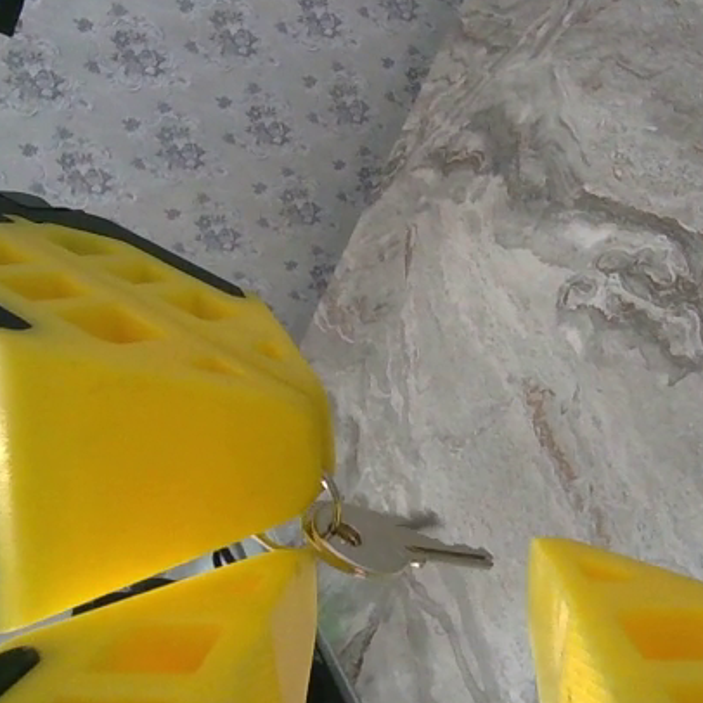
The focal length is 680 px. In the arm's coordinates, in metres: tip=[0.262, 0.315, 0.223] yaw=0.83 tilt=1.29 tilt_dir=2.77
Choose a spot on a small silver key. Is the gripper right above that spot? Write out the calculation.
Small silver key: pixel (369, 542)
Where the gripper would land: (420, 573)
Offset right in the image ≈ -0.002 m
Offset up in the image ≈ 0.004 m
Image right, in the arm's axes = (cos(yaw), sin(yaw)) = (cos(0.83), sin(0.83)) = (0.675, 0.738)
Image up, in the arm's axes = (-sin(yaw), cos(yaw)) = (-0.738, 0.675)
Move = offset right * image right + offset up * image up = -0.002 * (0.675, 0.738) + 0.004 * (-0.738, 0.675) = (-0.004, 0.001) m
Goal = tip + move = (0.262, 0.315) + (-0.004, 0.001) = (0.258, 0.316) m
Length of the move = sqrt((-0.004)^2 + 0.001^2) = 0.004 m
Lined up (within 0.02 m)? 0.004 < 0.02, so yes
